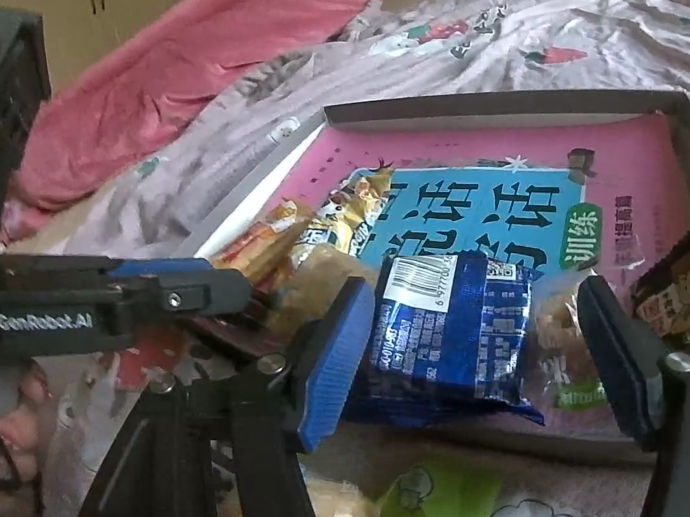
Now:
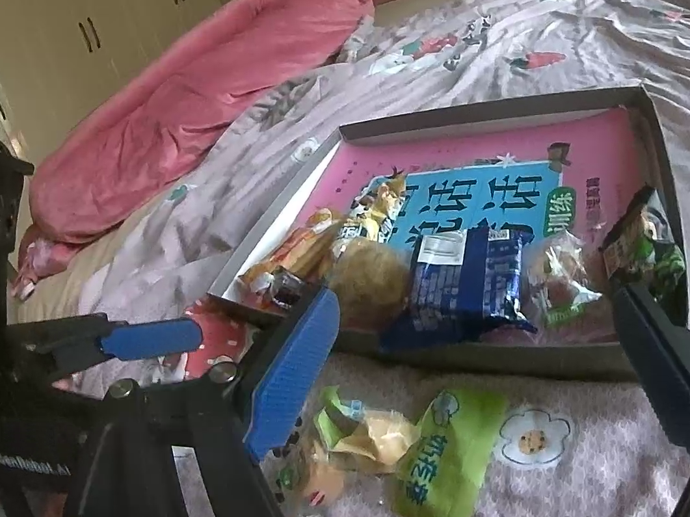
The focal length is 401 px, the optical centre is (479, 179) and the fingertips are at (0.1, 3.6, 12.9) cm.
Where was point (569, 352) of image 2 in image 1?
[589, 443]
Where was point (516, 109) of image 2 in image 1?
[531, 104]
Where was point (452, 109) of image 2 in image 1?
[456, 97]
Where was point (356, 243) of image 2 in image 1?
[321, 252]
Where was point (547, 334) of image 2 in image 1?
[560, 419]
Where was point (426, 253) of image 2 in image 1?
[396, 287]
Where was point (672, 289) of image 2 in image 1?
out of view
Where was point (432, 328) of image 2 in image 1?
[398, 399]
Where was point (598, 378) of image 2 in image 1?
[625, 467]
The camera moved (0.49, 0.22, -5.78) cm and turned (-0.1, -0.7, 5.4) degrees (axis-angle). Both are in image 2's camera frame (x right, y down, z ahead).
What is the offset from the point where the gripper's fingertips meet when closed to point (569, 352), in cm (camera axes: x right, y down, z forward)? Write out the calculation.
Same point in image 1: (589, 443)
Lens distortion: too large to triangulate
Estimated depth ≈ 15.1 cm
Right of the camera ≈ 3.7 cm
Down from the camera ≈ 7.1 cm
Offset = (right, down, depth) − fingertips = (3.7, 7.1, 15.1) − (0.1, 3.6, 12.9) = (3.6, 3.5, 2.2) cm
Between the fingers? no
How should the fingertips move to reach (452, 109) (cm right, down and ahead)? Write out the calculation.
Same point in image 1: (456, 97)
Lens distortion: small
Corrected for the turn = (456, 97) rotated by (0.1, 0.7, -5.4) degrees = (453, 99)
Disparity in y = 99 − 109 = -10 px
Pixels from centre = 99 − 179 = -80 px
Depth = (focal length × move down − pixels from centre × move ahead) ÷ disparity = (401 × 0.22 − (-80) × (-5.78)) ÷ (-10) = (88.22 − 462.4) ÷ (-10) = -374.18 ÷ (-10) = 37.4 cm
Right of the camera = (x − centre x) × depth ÷ focal length = (452 − 479) × 37.4 ÷ 401 = -2.5 cm
Down from the camera = (y − centre y) × depth ÷ focal length = (109 − 179) × 37.4 ÷ 401 = -6.5 cm
Offset = (right, down, depth) − fingertips = (-2.5, -6.5, 37.4) − (0.1, 3.6, 12.9) = (-2.6, -10.1, 24.5) cm
Between the fingers? no
